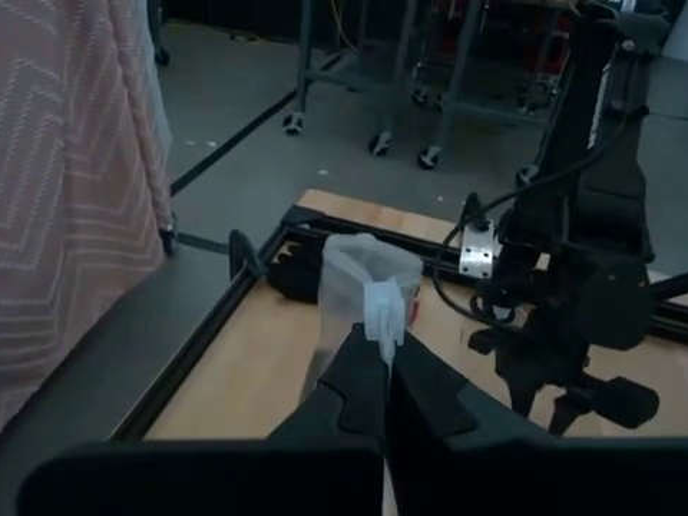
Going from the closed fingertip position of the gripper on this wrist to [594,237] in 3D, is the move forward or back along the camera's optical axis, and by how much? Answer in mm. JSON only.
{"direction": "forward", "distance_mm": 307}

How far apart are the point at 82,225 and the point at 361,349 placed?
1.312m

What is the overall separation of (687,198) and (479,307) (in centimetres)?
292.7

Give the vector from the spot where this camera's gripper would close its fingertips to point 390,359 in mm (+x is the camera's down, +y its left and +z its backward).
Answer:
(-2, 1, 24)

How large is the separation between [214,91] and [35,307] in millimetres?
2869

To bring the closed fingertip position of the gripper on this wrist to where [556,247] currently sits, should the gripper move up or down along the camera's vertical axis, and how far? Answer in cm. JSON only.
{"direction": "up", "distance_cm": 3.0}

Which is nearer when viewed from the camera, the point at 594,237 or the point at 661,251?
the point at 594,237

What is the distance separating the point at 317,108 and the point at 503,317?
307.2cm

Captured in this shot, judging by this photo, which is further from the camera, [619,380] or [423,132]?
[423,132]

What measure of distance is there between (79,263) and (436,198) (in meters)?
1.829

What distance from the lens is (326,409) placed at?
0.065 metres

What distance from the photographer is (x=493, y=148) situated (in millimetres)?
3224

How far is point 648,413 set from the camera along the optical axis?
40.8 centimetres

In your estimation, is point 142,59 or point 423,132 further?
point 423,132

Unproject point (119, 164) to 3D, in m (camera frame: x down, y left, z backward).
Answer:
(-0.251, 0.599, -1.234)

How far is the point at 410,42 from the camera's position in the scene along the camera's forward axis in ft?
9.263

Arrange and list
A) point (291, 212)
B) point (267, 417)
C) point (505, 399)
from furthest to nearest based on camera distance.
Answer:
point (291, 212), point (505, 399), point (267, 417)

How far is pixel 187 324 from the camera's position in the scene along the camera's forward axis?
60.50 inches

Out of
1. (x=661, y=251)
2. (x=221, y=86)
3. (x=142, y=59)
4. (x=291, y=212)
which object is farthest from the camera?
(x=221, y=86)

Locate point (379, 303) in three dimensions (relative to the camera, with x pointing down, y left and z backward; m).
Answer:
(0.010, -0.008, -0.107)

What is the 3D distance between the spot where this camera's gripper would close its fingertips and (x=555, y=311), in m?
0.363

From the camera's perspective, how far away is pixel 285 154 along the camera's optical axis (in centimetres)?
280.0

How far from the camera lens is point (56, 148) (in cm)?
104.1

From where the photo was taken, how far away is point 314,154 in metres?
2.839

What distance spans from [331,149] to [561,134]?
2.435 meters

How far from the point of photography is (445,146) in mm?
2906

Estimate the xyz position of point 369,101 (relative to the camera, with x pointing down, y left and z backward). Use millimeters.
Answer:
(-1239, -199, -3674)
